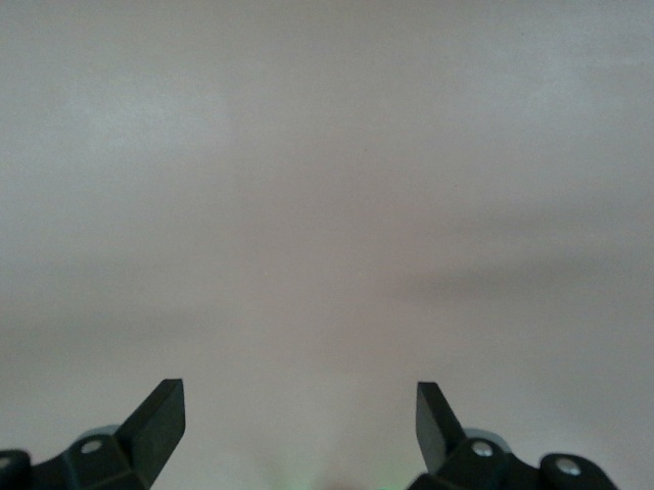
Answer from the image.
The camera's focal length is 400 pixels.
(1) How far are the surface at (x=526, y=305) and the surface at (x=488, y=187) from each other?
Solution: 0.183 m
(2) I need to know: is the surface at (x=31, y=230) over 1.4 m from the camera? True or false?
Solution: false
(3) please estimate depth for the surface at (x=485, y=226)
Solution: 0.537 m
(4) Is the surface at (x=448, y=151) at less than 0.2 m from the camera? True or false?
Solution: false
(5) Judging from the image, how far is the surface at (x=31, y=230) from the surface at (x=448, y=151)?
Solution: 0.585 m
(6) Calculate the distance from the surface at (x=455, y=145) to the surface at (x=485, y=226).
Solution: 0.118 m
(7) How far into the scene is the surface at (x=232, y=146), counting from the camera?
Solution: 0.518 m
